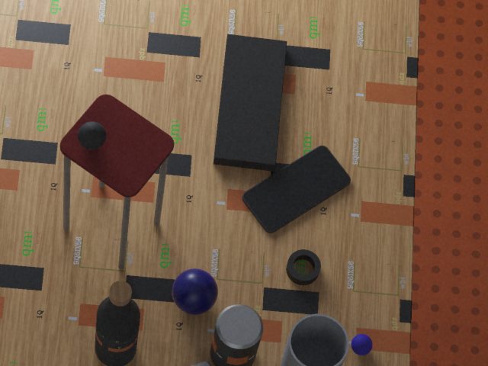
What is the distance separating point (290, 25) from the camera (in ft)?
9.948

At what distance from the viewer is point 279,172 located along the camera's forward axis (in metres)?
2.920

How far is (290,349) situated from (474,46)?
1378mm

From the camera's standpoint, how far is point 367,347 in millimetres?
2799

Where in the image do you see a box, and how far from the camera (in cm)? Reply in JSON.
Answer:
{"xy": [250, 103], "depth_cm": 294.4}

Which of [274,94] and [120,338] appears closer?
[120,338]

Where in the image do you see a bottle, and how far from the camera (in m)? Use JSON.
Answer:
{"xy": [117, 326], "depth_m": 2.643}

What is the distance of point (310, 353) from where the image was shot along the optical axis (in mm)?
2813

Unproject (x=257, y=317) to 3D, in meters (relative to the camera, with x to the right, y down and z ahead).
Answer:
(0.019, 0.187, 2.702)

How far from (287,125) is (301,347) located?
1.173 feet

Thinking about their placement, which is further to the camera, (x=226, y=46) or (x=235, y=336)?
(x=226, y=46)

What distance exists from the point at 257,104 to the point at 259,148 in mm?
72

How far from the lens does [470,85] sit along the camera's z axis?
388.4 centimetres

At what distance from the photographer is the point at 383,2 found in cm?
306.3

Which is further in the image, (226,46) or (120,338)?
(226,46)

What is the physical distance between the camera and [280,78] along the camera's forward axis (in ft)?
9.731

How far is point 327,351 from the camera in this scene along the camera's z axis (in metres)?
2.817

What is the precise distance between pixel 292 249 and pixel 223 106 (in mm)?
245

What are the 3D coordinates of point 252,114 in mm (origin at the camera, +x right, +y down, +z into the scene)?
(13, -103, 2937)
